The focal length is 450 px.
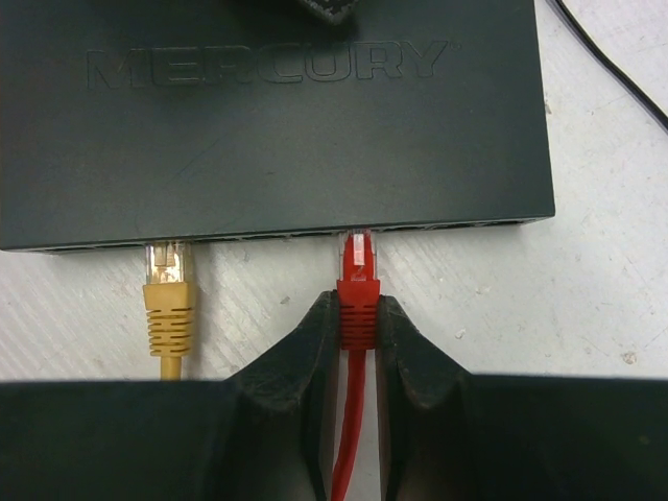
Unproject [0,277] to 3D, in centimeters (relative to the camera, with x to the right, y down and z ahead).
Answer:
(-10.8, 0.9, 15.4)

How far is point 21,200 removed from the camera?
133mm

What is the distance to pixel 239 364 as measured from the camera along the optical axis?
0.499ft

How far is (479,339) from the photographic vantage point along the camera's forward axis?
0.501 feet

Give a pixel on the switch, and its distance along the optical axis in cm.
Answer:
(273, 126), 13.2 cm

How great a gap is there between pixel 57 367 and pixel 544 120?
172 mm

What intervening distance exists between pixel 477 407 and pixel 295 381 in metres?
0.051

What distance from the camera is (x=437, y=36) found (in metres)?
0.134

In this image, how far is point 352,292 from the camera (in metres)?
0.136

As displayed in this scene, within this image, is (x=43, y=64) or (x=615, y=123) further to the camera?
(x=615, y=123)

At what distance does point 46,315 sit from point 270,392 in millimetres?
116

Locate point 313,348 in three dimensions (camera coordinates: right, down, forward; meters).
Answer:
(-0.004, 0.021, 0.098)

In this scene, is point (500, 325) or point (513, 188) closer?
point (513, 188)

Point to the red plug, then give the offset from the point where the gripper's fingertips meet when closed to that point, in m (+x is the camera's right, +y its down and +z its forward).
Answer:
[359, 286], offset (0.000, -0.007, -0.013)

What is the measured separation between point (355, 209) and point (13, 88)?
0.103m

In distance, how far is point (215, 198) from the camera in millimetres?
131

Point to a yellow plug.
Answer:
(168,297)

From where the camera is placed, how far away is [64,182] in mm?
132

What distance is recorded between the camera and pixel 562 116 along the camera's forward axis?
15.8 cm
